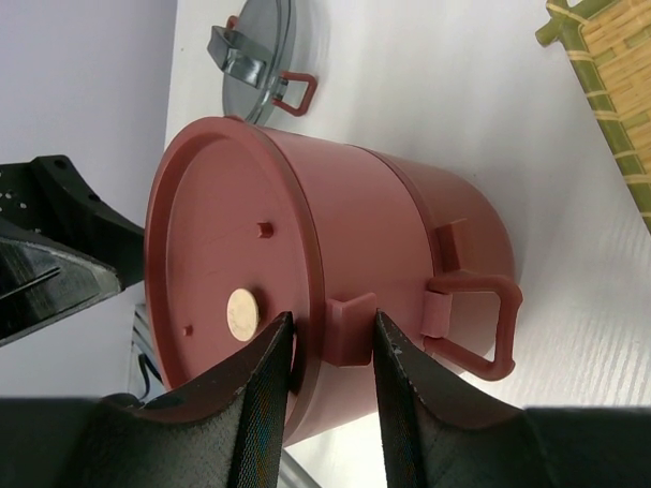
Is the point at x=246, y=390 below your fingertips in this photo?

Yes

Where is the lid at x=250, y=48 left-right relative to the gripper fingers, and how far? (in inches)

3.3 in left

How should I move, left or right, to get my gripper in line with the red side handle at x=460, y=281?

Right

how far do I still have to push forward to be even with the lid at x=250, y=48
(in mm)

341 mm

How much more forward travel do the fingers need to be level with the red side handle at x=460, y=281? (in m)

0.018 m

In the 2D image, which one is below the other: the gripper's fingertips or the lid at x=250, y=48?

The gripper's fingertips

